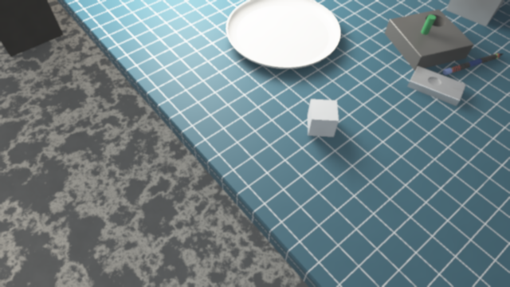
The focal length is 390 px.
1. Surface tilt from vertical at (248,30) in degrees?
90
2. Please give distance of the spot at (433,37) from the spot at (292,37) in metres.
0.206
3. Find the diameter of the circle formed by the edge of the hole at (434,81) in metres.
0.018
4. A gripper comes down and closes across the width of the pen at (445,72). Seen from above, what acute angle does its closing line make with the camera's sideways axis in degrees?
66
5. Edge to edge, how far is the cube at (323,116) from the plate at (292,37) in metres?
0.078
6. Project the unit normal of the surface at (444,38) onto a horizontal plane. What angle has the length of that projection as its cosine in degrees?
90
